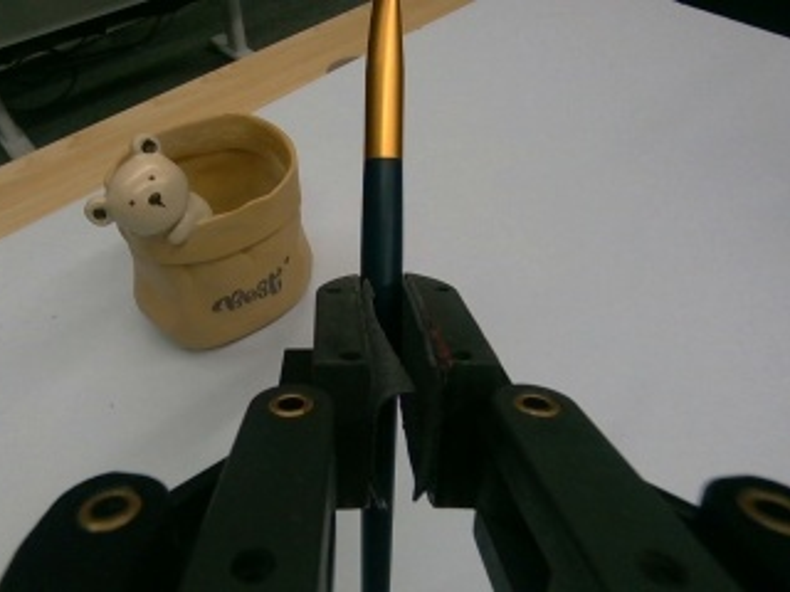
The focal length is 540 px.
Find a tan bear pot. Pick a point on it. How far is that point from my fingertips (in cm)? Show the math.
Where the fingertips would meet: pixel (374, 332), depth ≈ 11.4 cm
Tan bear pot: pixel (216, 233), depth ≈ 20.2 cm
Forward = object depth - fingertip depth = 20.2 - 11.4 = 8.8 cm
Right of the fingertips ≈ -5.2 cm
Down from the fingertips ≈ -3.1 cm
Straight-line distance = √(forward² + right² + down²) = √(8.8² + (-5.2)² + (-3.1)²) = 10.7 cm
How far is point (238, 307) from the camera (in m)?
0.235
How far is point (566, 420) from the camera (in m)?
0.067
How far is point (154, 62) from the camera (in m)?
1.780
